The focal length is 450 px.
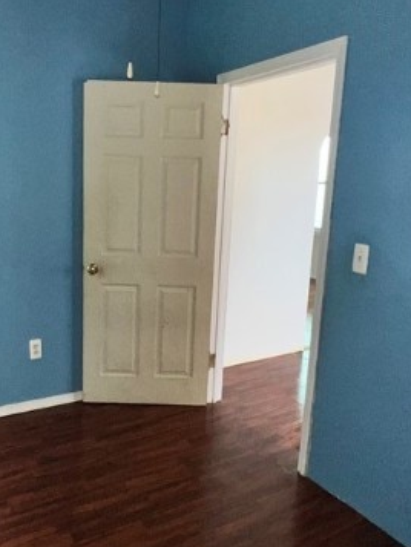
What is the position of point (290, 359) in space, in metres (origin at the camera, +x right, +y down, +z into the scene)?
(0.69, 0.72, 3.92)

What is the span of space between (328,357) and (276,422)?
2.80 ft

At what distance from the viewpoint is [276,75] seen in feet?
7.82

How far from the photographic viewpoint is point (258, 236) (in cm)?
370

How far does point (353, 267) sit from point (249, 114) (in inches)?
71.6

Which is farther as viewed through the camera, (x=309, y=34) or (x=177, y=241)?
(x=177, y=241)

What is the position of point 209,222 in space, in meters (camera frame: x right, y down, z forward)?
(0.01, -0.31, 2.75)

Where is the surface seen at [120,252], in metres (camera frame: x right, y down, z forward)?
(-0.53, -0.13, 2.72)

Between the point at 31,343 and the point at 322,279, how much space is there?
67.6 inches

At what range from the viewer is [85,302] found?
2.74 metres

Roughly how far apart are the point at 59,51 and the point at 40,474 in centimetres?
227

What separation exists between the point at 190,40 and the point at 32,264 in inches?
68.6

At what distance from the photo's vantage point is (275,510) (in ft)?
6.69

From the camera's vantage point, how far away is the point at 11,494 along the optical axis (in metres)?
1.96

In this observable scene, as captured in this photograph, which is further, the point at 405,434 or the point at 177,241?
the point at 177,241

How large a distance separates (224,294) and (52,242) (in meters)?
1.11

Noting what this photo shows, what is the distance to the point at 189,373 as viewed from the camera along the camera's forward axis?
2.88 meters

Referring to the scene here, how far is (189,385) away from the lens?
9.47ft

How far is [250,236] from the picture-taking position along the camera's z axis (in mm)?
3652

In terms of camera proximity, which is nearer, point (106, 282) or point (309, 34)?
point (309, 34)

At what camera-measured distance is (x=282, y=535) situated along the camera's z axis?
75.0 inches
